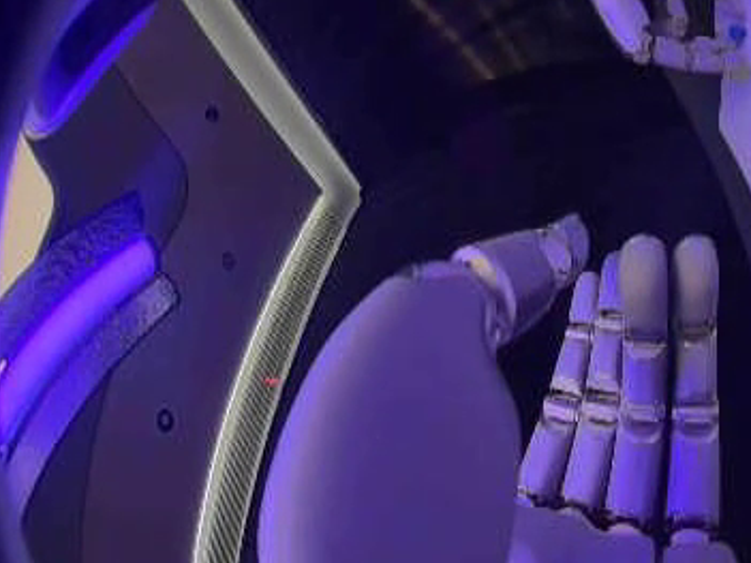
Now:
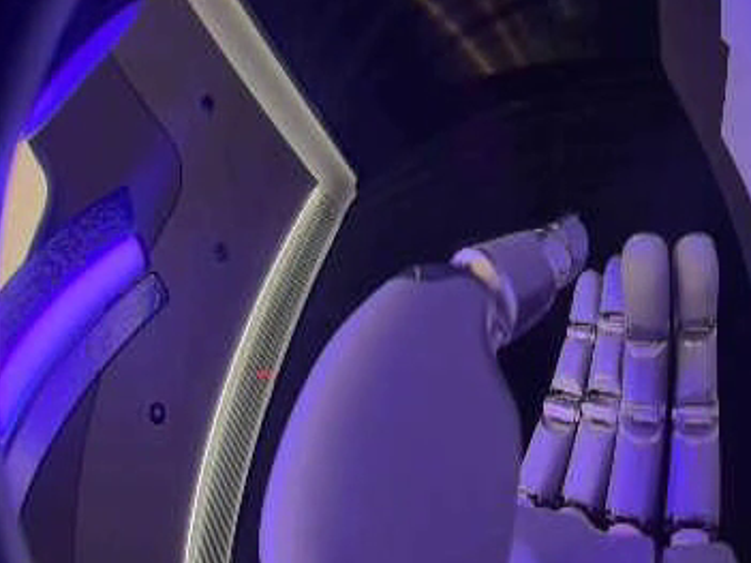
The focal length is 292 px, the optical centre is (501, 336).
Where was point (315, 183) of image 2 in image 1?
[319, 191]
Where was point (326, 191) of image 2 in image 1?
[330, 200]
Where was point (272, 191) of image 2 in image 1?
[277, 200]
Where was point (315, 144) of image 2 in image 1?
[318, 153]
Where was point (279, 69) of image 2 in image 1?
[281, 80]
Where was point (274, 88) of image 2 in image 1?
[277, 99]
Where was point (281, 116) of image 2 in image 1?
[284, 126]
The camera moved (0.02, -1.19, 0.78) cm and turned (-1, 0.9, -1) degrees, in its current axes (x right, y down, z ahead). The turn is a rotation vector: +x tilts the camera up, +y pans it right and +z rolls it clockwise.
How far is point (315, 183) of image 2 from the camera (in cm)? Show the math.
Same point in image 1: (319, 191)
Lens distortion: too large to triangulate
Estimated depth ~ 168.3 cm
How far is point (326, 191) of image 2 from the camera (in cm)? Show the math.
Same point in image 1: (330, 200)
Lens distortion: too large to triangulate
Estimated depth ~ 172.6 cm
